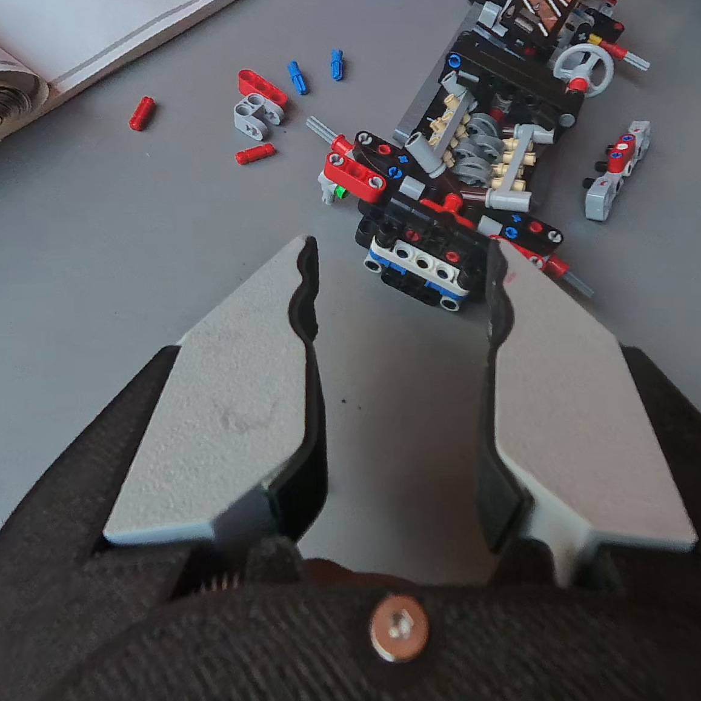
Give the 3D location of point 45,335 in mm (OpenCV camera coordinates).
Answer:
(-90, -7, 161)

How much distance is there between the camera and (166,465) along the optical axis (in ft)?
0.252

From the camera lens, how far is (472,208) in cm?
17.0

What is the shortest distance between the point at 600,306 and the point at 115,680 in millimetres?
201

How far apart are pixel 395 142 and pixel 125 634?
0.661 feet

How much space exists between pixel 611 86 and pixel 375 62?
0.142 m

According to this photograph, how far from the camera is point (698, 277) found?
0.212 m

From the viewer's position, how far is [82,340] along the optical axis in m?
0.162

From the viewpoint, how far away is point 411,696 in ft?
0.163

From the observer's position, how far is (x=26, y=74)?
6.72 inches

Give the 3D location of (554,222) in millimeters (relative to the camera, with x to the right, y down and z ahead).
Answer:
(95, -61, 209)

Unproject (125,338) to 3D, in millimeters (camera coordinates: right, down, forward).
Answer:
(-69, -6, 164)

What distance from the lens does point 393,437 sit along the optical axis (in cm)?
16.6

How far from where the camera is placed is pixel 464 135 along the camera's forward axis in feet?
0.577

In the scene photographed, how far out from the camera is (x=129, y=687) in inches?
2.09
